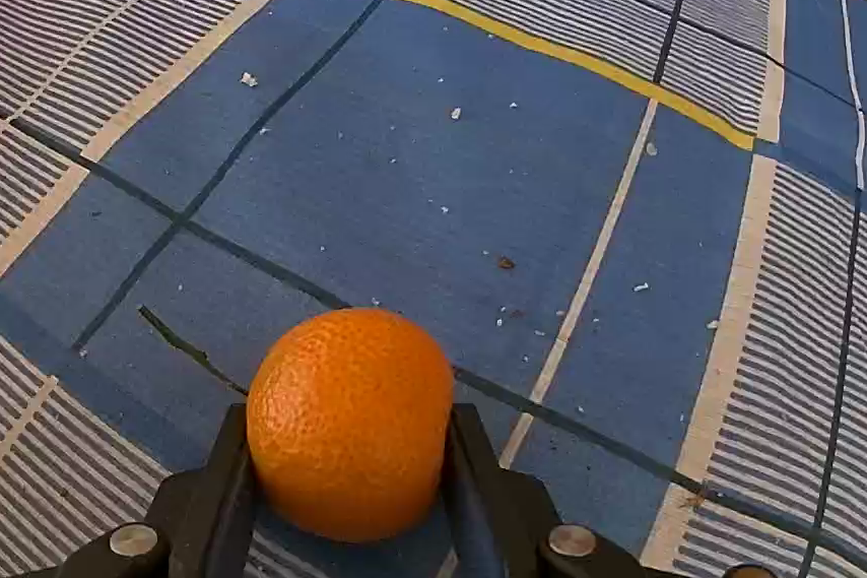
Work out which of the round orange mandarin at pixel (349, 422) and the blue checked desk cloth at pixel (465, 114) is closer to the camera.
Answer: The round orange mandarin is nearer the lens.
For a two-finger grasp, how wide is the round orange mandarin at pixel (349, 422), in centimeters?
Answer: Somewhere near 3.5 cm.
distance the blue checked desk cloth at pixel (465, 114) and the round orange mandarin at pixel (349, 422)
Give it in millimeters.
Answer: Estimated: 106 mm.
